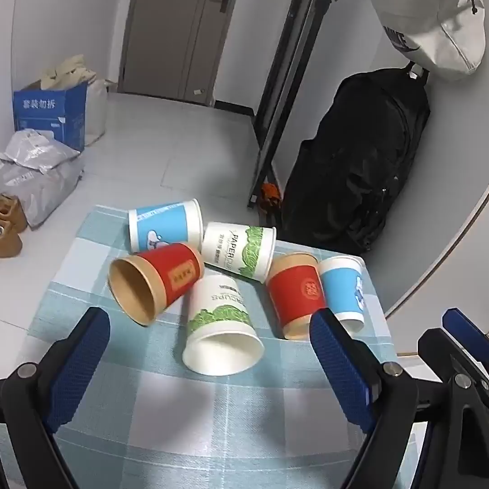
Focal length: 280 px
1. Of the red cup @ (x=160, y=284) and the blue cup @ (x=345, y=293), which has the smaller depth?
the red cup
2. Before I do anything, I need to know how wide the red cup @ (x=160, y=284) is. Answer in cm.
5.6 cm
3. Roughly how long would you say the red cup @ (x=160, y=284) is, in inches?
3.7 in
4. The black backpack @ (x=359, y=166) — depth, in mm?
417 mm
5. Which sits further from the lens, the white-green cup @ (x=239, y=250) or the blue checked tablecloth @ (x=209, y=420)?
the white-green cup
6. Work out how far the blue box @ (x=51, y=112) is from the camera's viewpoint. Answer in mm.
915 mm
